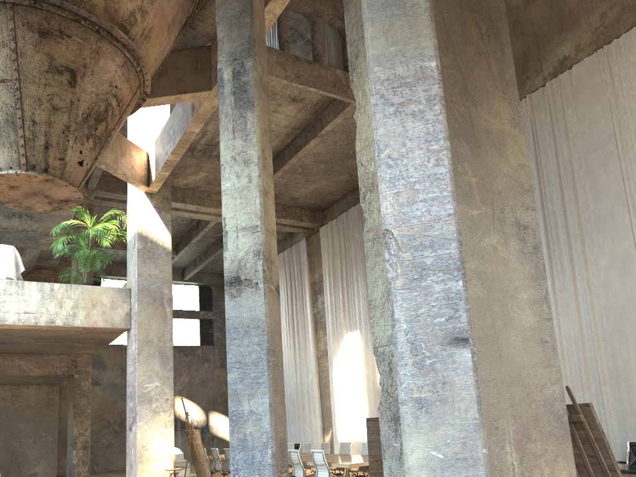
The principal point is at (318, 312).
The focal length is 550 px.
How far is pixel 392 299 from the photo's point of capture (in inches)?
90.8

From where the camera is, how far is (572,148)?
1170cm

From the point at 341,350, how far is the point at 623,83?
11280 millimetres

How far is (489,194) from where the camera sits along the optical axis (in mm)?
3659

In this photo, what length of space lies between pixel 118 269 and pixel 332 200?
455 inches

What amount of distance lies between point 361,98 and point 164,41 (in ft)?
8.44

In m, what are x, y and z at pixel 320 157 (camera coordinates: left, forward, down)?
(-0.08, 16.50, -4.68)

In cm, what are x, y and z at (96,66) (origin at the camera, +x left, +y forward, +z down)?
(188, 463, -208)

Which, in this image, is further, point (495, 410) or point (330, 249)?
point (330, 249)

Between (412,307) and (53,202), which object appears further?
(53,202)

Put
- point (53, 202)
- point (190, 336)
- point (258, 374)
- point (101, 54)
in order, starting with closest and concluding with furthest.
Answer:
point (258, 374) < point (101, 54) < point (53, 202) < point (190, 336)

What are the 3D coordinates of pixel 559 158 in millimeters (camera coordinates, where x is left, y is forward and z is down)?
(-5306, 12003, -3392)

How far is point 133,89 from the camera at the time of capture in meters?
5.14

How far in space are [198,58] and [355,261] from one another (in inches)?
470

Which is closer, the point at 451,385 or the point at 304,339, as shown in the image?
the point at 451,385

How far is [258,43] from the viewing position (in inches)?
172

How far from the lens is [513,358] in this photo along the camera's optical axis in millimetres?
3448

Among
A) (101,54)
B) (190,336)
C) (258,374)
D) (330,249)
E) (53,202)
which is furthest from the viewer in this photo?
(190,336)

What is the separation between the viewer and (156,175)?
9.03 m

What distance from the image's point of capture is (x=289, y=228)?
20.8 m

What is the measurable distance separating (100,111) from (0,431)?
831 inches

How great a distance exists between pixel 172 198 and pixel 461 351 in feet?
55.3

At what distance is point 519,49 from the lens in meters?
13.2
